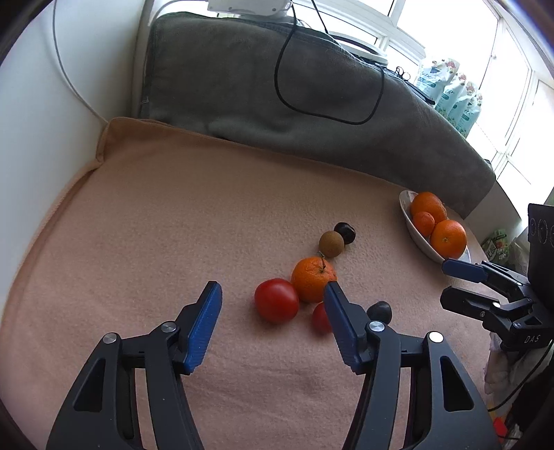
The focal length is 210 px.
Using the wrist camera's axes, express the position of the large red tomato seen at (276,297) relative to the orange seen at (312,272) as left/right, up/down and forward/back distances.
2.8cm left / 1.3cm down / 2.0cm back
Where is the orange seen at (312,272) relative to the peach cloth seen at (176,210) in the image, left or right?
right
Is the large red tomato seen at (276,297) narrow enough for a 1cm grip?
no
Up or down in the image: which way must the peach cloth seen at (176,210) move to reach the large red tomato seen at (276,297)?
down
